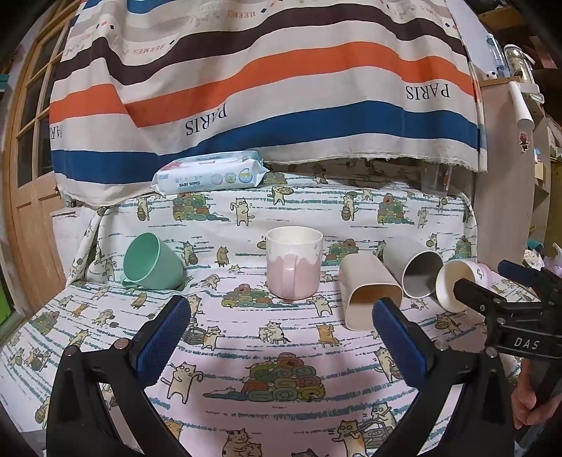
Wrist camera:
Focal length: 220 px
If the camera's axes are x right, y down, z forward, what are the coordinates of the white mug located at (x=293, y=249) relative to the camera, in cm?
[1.8, 1.9, 27.8]

